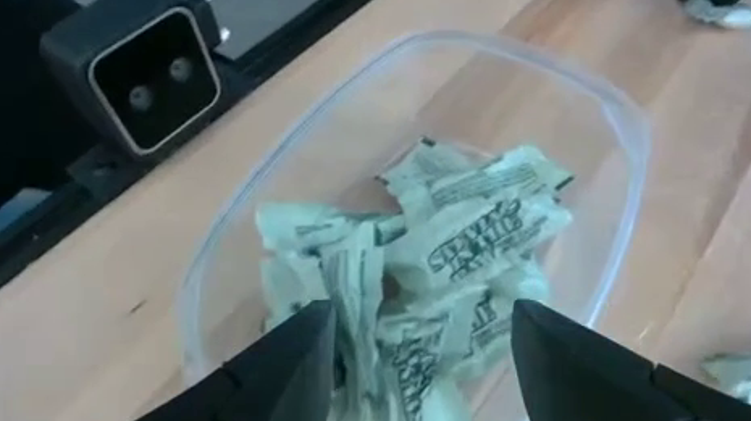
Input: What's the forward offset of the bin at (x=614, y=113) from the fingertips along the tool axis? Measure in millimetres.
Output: 136 millimeters
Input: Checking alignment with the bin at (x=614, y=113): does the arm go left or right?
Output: right
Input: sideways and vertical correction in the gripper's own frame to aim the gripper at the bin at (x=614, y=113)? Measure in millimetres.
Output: 89 millimeters right, 27 millimeters up
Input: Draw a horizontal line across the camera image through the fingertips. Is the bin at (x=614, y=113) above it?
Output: yes
